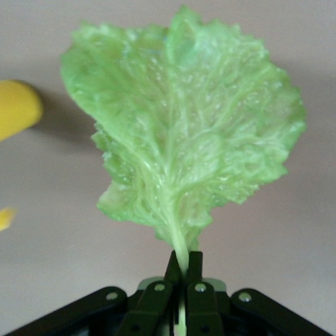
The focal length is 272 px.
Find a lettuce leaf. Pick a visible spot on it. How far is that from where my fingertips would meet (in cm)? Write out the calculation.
Where the fingertips would meet: pixel (188, 267), depth ≈ 16.4 cm
Lettuce leaf: pixel (183, 125), depth ≈ 13.6 cm
Ahead = object depth − fingertip depth = 13.6 − 16.4 = -2.8 cm
Right of the fingertips ≈ 0.0 cm
Down from the fingertips ≈ -8.2 cm
Total distance = √(ahead² + right² + down²) = √((-2.8)² + 0.0² + (-8.2)²) = 8.7 cm
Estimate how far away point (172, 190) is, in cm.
14.2
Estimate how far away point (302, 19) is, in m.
0.22
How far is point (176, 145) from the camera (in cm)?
13.7
